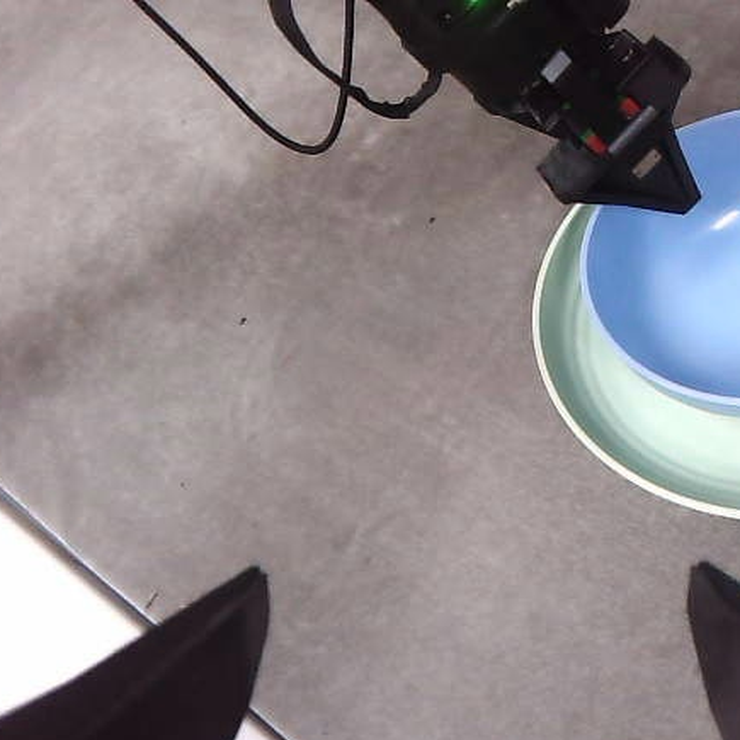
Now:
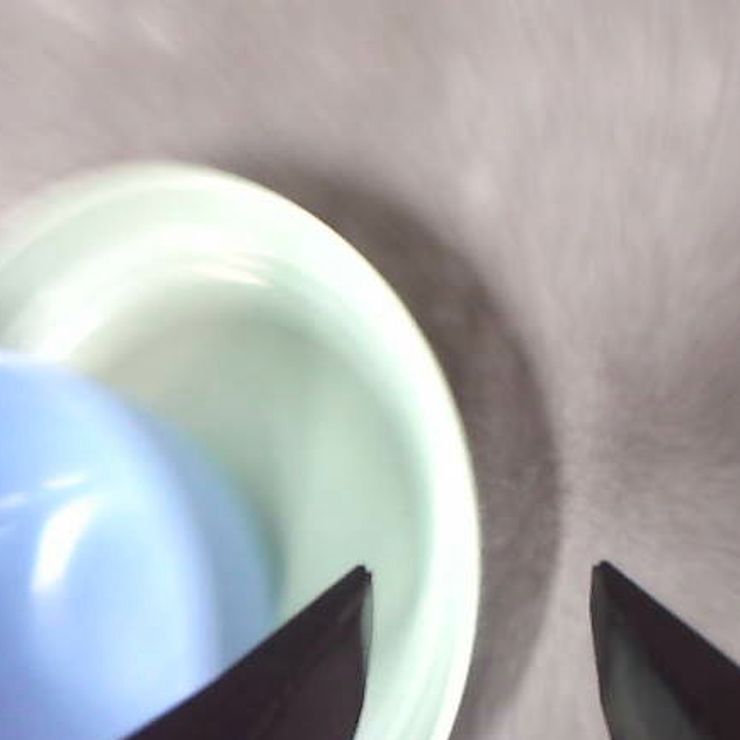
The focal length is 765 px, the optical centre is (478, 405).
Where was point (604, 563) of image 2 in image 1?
on the gripper
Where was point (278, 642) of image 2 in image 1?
on the gripper
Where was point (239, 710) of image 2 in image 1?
on the gripper
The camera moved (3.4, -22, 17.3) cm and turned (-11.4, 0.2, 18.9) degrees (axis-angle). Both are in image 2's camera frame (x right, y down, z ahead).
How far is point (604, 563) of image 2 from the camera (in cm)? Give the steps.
In image 1: it moves with the camera, so can't triangulate
Depth by eye ≈ 12.3 cm
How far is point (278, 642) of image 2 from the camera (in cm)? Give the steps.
In image 1: it moves with the camera, so can't triangulate
Depth by eye ≈ 9.5 cm
